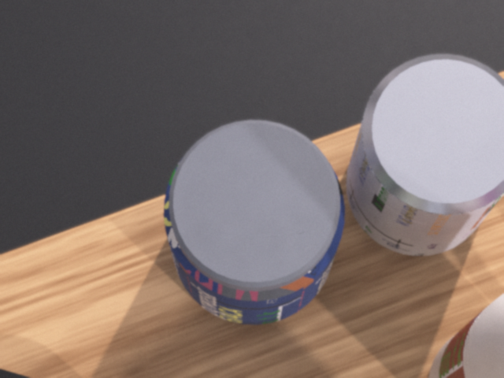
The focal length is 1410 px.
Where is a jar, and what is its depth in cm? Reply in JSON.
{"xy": [253, 221], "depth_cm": 61.9}
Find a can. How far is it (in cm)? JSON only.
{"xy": [429, 154], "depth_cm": 62.2}
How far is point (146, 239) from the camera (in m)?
0.725
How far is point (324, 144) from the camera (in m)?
0.737
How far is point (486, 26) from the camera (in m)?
1.451
